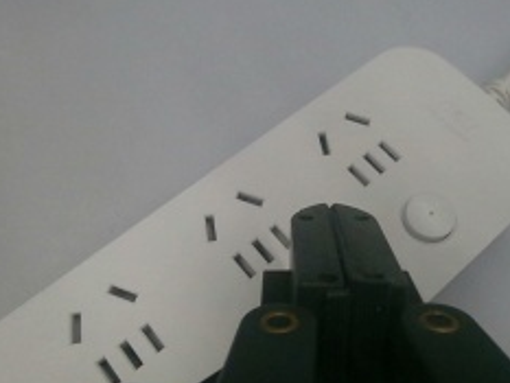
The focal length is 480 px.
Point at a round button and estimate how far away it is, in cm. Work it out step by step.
Location: (427, 209)
Opposite edges: (410, 199), (446, 235)
Apparent span = √((446 - 410)² + (235 - 199)²) = 51 px
Real span ≈ 1.4 cm
Distance = focal length · real span / apparent span = 480 · 1.4 / 51 = 13.2 cm
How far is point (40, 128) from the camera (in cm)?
17.7
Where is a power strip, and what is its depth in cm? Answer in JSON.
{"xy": [406, 147], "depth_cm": 14.1}
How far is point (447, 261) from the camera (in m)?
0.128
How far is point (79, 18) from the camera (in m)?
0.199
